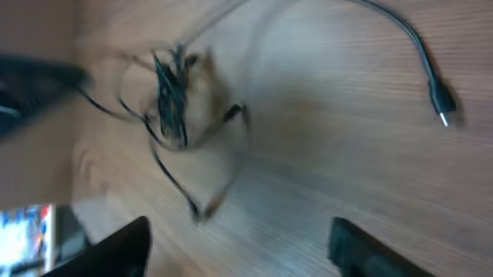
[request] The plug near (441, 93) is to the right of the end effector, true? True or false?
[reply] True
[request] Does the TCP fall short of the plug near (441, 93) after 40mm along its heading? True or false?
[reply] True
[request] on the wrist cam picture how far up or down is the plug near (441, 93) from where the fingers aim
Reply in plain English.
[reply] Roughly 36mm up.
